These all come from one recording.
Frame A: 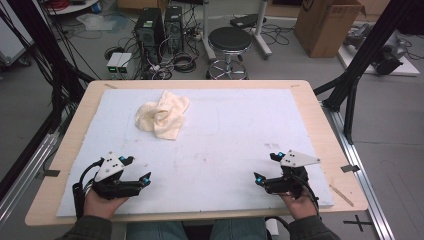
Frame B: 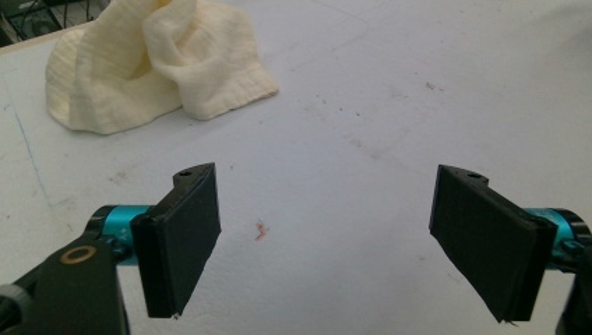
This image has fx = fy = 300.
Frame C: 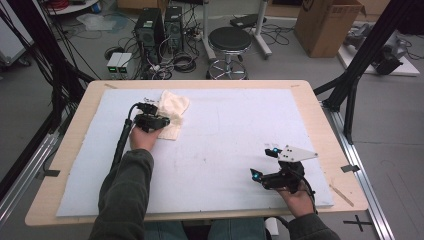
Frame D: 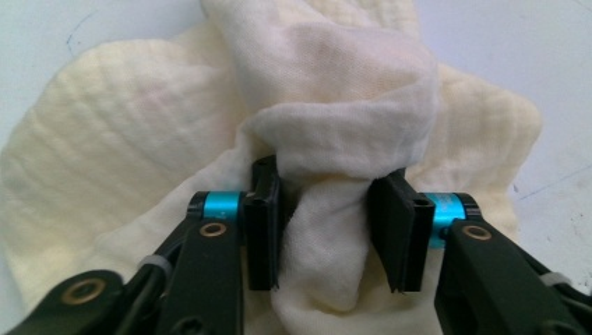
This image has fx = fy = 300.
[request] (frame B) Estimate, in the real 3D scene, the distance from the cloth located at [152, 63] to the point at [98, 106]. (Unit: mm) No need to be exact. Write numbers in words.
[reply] fifty-two millimetres
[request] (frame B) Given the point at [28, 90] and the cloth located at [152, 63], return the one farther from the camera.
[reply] the point at [28, 90]
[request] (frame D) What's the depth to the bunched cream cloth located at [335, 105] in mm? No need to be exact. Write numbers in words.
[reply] eighty-five millimetres
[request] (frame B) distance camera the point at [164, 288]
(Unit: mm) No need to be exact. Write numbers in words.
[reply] sixty-nine millimetres
